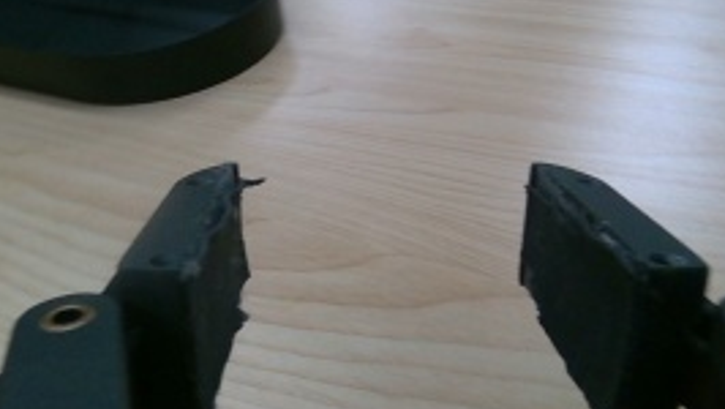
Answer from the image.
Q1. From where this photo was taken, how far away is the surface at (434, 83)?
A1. roughly 297 millimeters

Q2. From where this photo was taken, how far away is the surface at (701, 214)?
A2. roughly 219 millimeters

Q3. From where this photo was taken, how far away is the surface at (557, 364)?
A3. roughly 178 millimeters

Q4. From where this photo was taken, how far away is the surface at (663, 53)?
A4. roughly 304 millimeters

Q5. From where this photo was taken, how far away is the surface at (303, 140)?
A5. roughly 269 millimeters

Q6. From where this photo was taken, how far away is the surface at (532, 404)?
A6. roughly 170 millimeters

